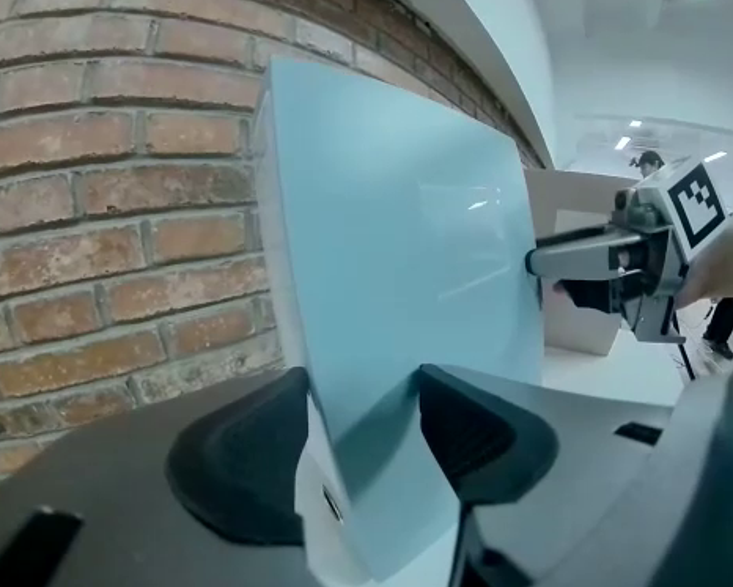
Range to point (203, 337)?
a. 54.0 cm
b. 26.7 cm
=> b
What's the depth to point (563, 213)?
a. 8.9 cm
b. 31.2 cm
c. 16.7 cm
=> b
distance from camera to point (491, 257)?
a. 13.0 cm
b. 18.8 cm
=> a
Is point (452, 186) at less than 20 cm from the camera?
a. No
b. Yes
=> b
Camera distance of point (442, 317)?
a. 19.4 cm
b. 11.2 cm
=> b
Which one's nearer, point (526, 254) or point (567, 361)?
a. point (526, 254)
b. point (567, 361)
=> a
